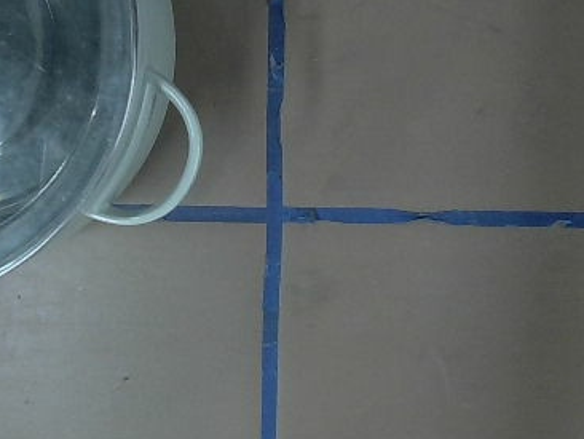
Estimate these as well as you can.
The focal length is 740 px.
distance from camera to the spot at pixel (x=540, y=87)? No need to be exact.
45 centimeters.
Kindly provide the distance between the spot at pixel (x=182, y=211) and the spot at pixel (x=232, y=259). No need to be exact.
4 centimeters.
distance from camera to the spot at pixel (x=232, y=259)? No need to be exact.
46 centimeters.
